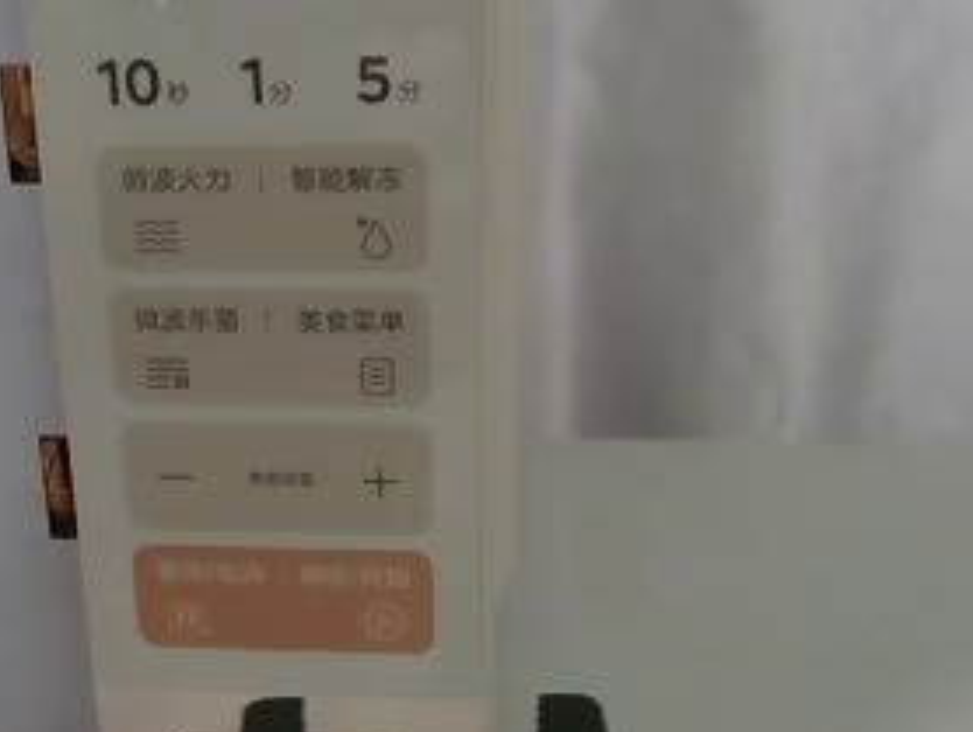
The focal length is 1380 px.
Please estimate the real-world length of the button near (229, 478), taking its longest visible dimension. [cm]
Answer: About 5.8 centimetres.
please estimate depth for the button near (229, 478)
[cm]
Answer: About 26.3 centimetres.
